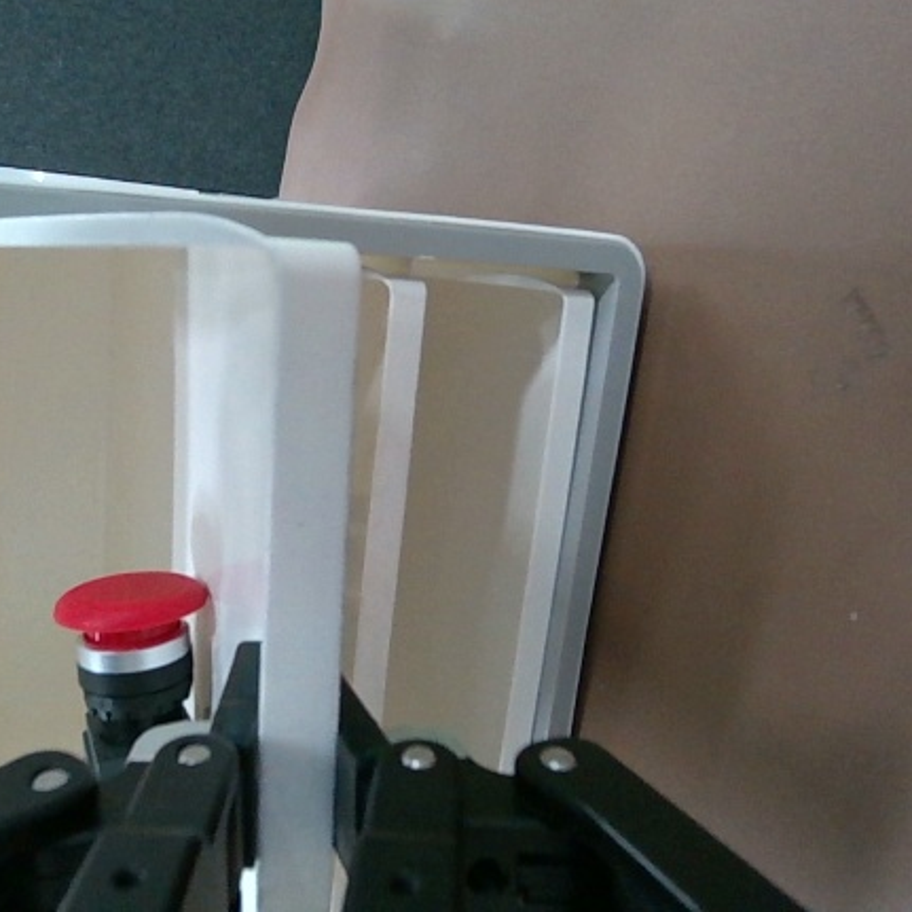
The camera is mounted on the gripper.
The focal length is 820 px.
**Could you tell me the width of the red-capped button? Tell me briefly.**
Just about 3.7 centimeters.

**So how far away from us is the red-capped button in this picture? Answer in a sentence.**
The camera is 20.7 centimeters from the red-capped button.

